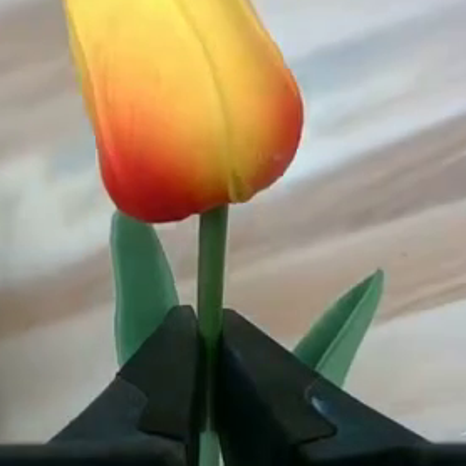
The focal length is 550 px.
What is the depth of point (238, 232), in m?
0.272
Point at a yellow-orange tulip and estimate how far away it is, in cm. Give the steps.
Position in the image: (191, 96)
Edges: (82, 86), (270, 40)
Span in the image = sqrt((270 - 82)**2 + (86 - 40)**2) = 194 px
Actual span ~ 3.0 cm
Depth = focal length * actual span / span in the image = 550 * 3.0 / 194 = 8.5 cm
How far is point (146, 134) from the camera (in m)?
0.082
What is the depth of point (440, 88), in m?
0.260
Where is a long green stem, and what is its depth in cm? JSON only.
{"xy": [213, 218], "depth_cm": 9.5}
